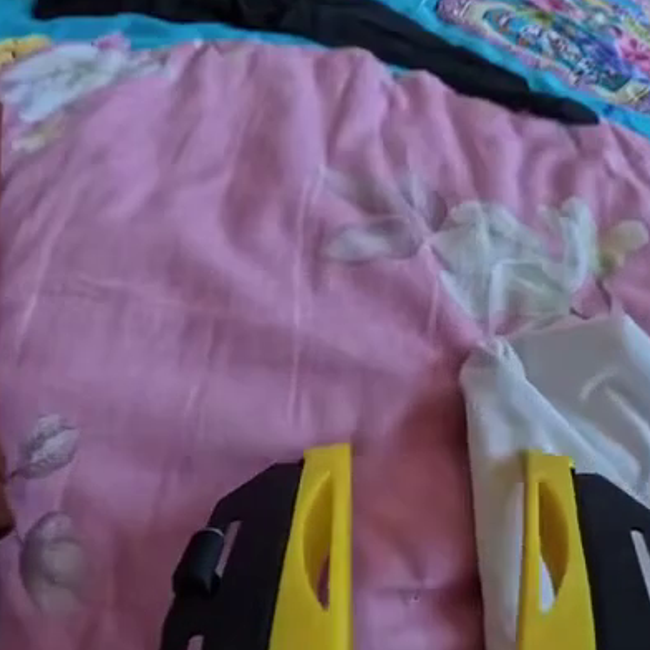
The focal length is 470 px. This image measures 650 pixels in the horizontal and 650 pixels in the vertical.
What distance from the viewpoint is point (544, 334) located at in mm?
238

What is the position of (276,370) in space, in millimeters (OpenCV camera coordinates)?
(-23, 20, 218)

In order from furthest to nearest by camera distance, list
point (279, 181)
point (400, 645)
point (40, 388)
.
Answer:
point (279, 181) → point (40, 388) → point (400, 645)

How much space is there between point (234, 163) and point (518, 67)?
38.6 cm

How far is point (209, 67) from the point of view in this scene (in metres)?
0.382

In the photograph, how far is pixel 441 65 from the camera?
1.450ft

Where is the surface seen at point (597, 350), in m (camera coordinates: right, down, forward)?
(0.149, 0.009, 0.228)

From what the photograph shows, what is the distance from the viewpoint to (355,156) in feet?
1.057

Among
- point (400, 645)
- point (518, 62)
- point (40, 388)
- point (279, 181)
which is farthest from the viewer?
point (518, 62)

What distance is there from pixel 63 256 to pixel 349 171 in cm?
17.9

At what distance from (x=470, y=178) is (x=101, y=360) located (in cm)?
26.5

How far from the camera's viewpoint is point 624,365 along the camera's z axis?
0.729 ft

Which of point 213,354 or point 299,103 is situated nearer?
point 213,354

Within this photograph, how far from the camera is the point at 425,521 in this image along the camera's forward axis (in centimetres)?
18.5

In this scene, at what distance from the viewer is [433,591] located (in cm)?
16.8

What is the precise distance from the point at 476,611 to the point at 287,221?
22.5cm

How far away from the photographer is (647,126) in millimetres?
483

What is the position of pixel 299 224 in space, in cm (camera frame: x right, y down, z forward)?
(-1.6, -5.7, 27.1)

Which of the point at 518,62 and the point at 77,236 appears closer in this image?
the point at 77,236

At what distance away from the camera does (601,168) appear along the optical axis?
36.4 cm

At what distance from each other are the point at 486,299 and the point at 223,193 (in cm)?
16.8

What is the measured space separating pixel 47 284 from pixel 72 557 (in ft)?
0.452

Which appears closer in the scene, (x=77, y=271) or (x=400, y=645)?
(x=400, y=645)
